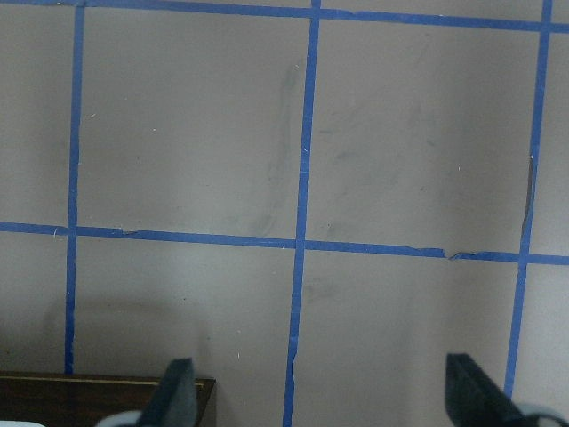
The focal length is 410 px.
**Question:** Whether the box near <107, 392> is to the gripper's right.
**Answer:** No.

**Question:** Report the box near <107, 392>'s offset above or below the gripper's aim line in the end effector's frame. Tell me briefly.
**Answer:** Roughly 14.9 centimeters down.

